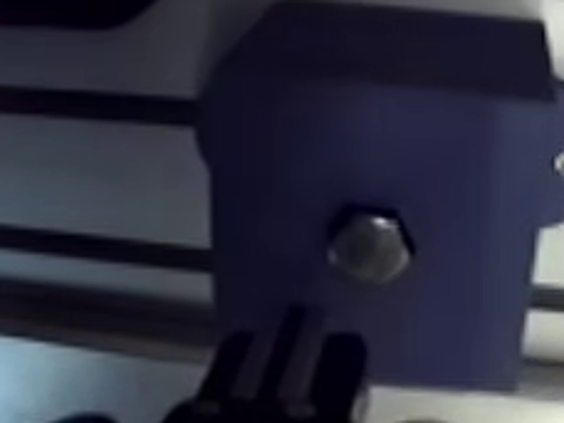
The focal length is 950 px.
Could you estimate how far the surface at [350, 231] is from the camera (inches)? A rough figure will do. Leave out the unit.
8
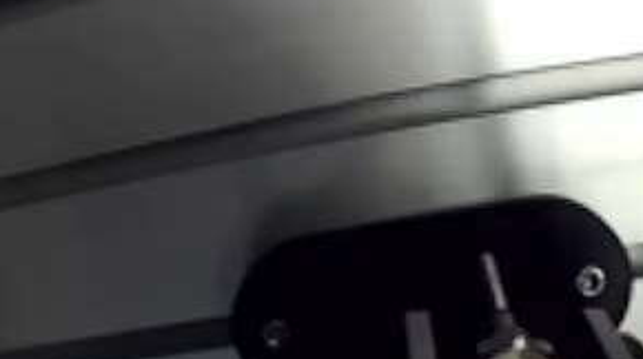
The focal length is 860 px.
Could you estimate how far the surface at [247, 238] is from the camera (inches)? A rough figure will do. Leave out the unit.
9
